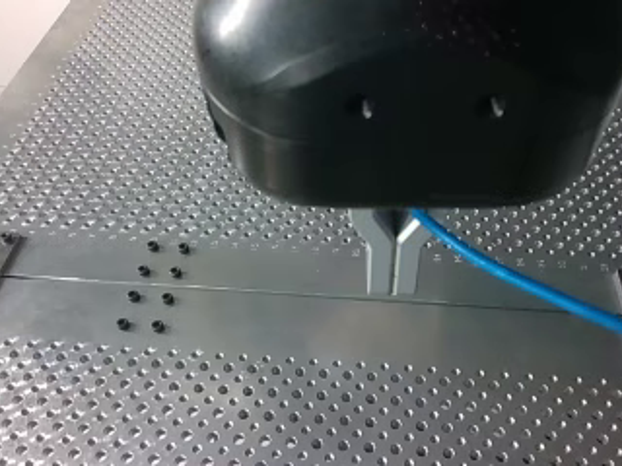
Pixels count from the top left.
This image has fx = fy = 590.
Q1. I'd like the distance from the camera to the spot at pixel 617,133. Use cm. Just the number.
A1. 68.7

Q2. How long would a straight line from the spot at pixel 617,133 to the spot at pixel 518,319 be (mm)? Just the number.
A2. 316

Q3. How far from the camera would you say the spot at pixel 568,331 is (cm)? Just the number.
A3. 50.7

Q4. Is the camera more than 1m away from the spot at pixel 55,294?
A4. No

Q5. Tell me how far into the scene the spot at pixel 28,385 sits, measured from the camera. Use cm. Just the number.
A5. 49.1

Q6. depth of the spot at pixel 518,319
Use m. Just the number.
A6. 0.517

